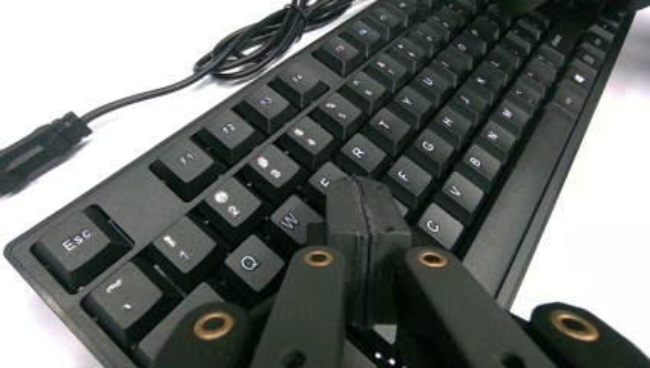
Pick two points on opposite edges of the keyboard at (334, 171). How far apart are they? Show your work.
Real span ≈ 22.3 cm
Edge pixels: (47, 219), (583, 130)
Span in the image = sqrt((583 - 47)^2 + (219 - 130)^2) = 543 px
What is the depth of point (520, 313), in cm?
12.1
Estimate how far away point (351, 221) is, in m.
0.078
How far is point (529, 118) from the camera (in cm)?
15.8
